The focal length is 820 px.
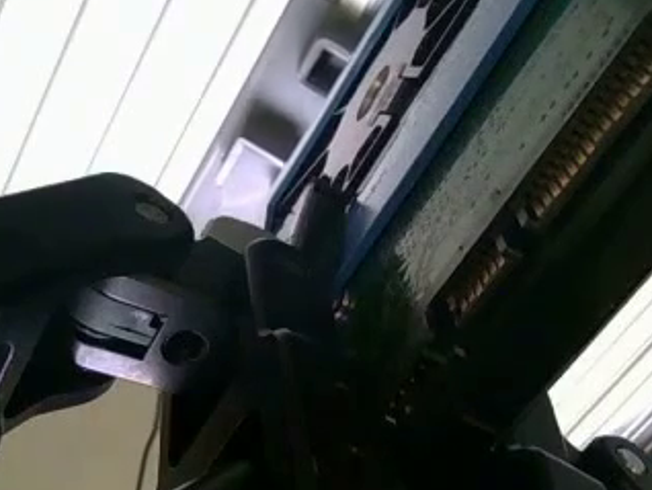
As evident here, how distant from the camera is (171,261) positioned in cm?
11.5

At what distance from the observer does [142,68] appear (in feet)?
1.564

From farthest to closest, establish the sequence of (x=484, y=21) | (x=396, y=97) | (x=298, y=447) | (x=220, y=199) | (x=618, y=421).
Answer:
(x=618, y=421)
(x=220, y=199)
(x=396, y=97)
(x=484, y=21)
(x=298, y=447)

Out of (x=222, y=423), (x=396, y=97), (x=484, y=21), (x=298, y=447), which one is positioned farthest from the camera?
(x=396, y=97)

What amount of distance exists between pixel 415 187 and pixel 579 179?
0.124ft

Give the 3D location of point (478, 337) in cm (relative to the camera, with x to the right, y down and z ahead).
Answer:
(2.0, 1.2, 10.4)

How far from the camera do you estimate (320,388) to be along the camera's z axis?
3.86 inches

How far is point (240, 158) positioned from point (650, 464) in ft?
1.265

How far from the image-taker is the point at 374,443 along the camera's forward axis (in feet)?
0.304

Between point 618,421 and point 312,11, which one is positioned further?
point 618,421

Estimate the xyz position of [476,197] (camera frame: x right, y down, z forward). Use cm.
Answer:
(2.1, -0.6, 11.1)

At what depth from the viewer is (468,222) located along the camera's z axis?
4.34 inches

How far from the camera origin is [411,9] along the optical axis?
0.586 ft

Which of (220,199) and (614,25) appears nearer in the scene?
(614,25)

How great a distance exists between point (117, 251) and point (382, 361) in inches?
1.56

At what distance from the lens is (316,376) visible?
0.328 feet

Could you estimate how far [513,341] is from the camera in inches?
4.10

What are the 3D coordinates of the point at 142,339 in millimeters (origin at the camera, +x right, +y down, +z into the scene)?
(-25, 13, 113)

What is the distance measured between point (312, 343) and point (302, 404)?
1.4 centimetres

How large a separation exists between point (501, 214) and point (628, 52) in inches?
0.95

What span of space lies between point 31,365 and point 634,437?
0.552 metres

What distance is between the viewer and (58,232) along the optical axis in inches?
4.04

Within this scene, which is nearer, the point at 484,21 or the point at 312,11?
the point at 484,21
